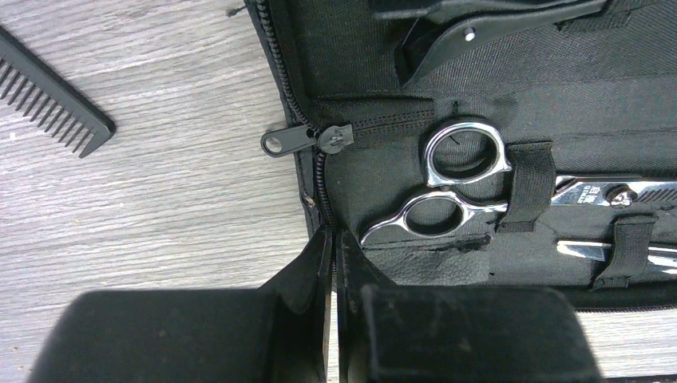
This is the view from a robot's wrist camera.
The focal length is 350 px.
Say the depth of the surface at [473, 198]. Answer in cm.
13.8
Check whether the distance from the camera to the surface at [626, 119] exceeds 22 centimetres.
No.
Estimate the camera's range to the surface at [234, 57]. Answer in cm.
11.5
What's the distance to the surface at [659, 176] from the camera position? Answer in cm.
12.7
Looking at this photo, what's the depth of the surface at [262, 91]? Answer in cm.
12.1
